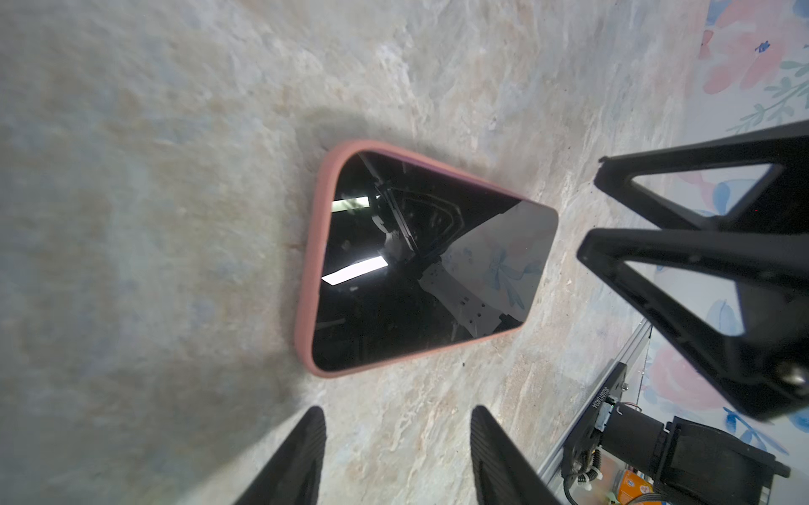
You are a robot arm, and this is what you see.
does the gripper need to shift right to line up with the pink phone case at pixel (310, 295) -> No.
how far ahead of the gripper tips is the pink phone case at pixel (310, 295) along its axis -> It's 1.2 cm.
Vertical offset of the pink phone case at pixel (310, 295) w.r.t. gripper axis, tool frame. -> Offset is 3.9 cm up.
